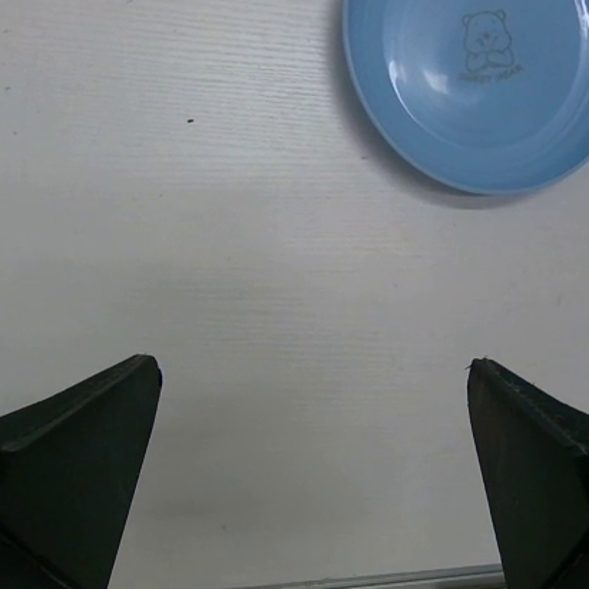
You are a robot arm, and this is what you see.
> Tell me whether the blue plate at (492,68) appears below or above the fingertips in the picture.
above
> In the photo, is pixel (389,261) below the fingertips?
no
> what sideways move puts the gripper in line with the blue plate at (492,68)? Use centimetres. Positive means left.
-10.9
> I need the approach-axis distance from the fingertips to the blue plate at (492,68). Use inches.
10.7
